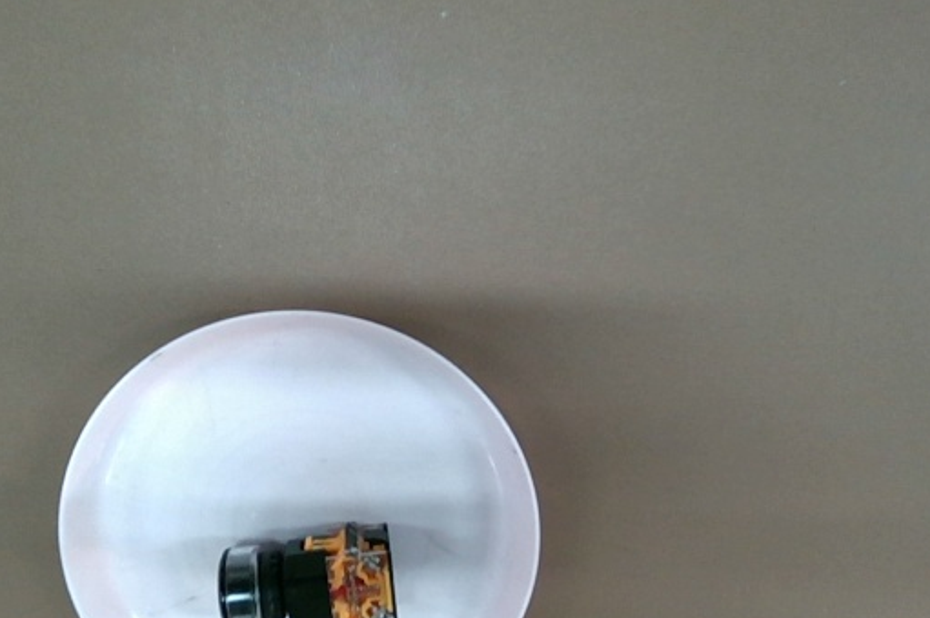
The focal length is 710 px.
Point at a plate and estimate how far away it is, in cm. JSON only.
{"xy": [273, 424], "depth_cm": 27.6}
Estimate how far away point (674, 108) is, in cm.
25.4
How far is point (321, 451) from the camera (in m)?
0.28
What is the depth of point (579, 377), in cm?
27.7
